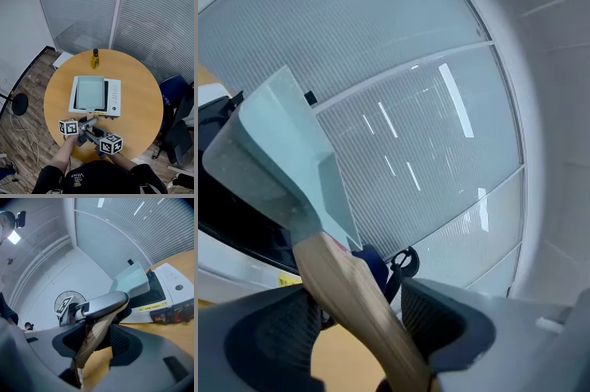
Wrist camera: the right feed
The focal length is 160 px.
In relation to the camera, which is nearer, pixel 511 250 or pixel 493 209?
pixel 493 209

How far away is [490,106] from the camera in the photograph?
1.118m

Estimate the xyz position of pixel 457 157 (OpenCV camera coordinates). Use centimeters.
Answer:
(45.1, -27.4, 112.8)

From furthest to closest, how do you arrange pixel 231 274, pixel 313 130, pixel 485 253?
pixel 485 253
pixel 313 130
pixel 231 274

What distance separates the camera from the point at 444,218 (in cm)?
125.4

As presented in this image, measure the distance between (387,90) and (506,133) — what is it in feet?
3.588

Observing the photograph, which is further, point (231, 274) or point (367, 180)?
point (367, 180)

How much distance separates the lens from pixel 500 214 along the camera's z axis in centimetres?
153.0

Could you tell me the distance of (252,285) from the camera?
0.088m

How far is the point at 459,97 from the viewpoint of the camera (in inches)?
39.47

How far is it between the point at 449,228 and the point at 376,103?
3.498ft

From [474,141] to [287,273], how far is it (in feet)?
4.367

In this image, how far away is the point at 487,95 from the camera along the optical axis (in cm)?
108.2

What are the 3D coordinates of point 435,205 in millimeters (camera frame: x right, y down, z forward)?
(306, 69, 1183)

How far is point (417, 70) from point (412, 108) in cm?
24.3

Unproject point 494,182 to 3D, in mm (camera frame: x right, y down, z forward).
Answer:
(892, -128, 1355)

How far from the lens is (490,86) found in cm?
107.3

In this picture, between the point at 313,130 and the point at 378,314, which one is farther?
the point at 313,130

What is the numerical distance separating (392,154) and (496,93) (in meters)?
1.032

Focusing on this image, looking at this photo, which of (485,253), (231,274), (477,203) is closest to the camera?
(231,274)

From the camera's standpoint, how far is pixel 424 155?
40.51 inches

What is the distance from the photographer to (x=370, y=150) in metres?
0.901

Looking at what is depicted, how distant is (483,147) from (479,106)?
30.7cm
